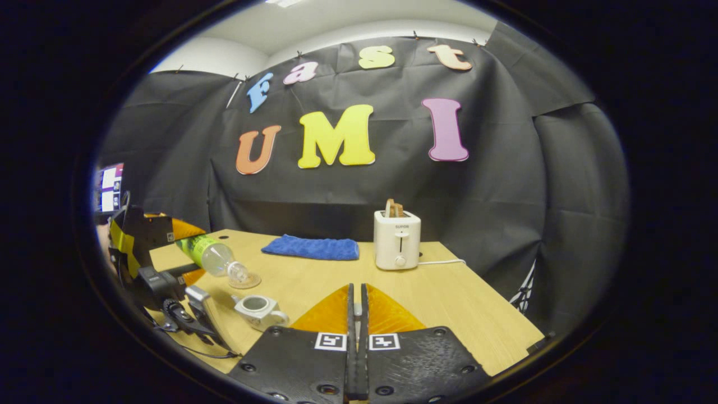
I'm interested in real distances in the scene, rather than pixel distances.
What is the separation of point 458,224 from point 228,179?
117.6 centimetres

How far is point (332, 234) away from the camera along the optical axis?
72.1 centimetres

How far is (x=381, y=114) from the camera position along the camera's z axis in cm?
62.8

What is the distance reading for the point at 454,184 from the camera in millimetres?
581

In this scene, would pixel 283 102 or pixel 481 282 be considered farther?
pixel 283 102

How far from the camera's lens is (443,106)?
0.52 meters

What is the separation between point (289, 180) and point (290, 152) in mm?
147

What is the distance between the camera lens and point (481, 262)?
0.56 m

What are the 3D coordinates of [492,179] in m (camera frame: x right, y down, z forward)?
(0.488, -0.113, 0.520)

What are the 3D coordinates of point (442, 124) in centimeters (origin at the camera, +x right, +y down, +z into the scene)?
(29.7, -33.8, 53.6)

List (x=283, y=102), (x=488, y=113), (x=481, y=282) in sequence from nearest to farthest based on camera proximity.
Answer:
(x=481, y=282) → (x=488, y=113) → (x=283, y=102)

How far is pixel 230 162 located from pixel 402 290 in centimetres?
110.1

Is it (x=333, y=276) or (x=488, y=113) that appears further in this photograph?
(x=488, y=113)

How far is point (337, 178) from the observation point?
2.287 ft

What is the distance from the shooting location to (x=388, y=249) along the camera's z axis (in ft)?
1.50

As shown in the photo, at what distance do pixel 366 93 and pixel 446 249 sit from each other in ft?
2.63

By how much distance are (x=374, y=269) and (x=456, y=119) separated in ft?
2.13

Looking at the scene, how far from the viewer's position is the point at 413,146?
1.962 feet

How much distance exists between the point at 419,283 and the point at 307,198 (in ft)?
1.84

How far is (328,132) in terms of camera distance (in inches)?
27.40

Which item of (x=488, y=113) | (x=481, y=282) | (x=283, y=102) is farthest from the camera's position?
(x=283, y=102)

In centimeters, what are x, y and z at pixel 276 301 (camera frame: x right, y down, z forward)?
(-17.5, 22.4, 29.4)

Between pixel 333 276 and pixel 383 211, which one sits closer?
pixel 333 276
